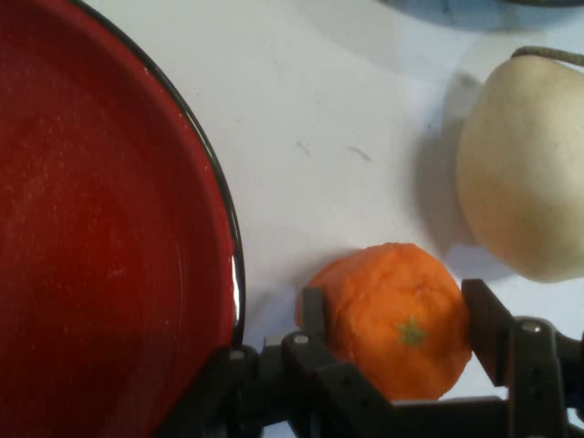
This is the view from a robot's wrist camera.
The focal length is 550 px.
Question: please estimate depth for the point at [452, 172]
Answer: 25.2 centimeters

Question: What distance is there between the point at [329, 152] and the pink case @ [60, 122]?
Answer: I don't see a pink case.

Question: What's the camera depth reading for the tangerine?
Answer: 16.6 centimeters

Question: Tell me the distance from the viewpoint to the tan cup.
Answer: I don't see any tan cup in this image.

